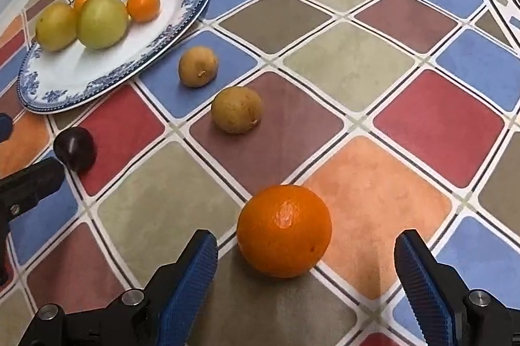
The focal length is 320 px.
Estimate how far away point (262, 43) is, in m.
0.22
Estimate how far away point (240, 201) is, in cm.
15.9
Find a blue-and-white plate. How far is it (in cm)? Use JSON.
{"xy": [53, 80], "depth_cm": 21.2}
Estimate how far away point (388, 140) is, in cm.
17.6
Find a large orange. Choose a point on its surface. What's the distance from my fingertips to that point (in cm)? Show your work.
Where the fingertips would meet: pixel (308, 236), depth: about 12.9 cm
Large orange: pixel (285, 226), depth: about 11.7 cm
Ahead = object depth - fingertip depth = 11.7 - 12.9 = -1.2 cm
Right of the fingertips: about -0.9 cm
Down from the fingertips: about -0.7 cm
Distance = sqrt(ahead^2 + right^2 + down^2) = sqrt((-1.2)^2 + (-0.9)^2 + (-0.7)^2) = 1.7 cm
